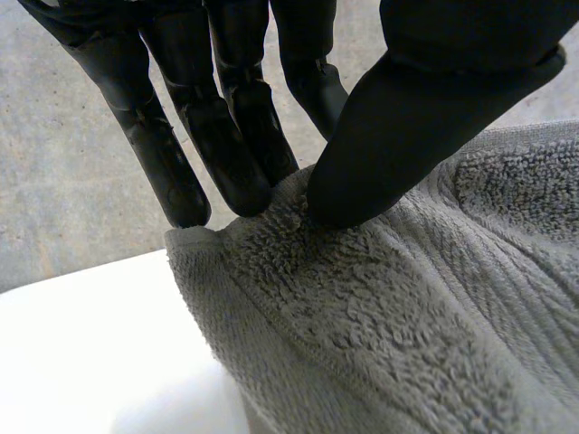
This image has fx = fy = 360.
What depth does the camera see the spot at pixel (91, 185) at?
[A] 496 mm
[B] 861 mm
A
Which is nearer to us in this shot, the spot at pixel (343, 63) or the spot at pixel (80, 120)?
[A] the spot at pixel (80, 120)
[B] the spot at pixel (343, 63)
A
Depth estimate for the spot at pixel (50, 317), please.
[A] 161 mm
[B] 370 mm
[C] 562 mm
[D] 244 mm
B
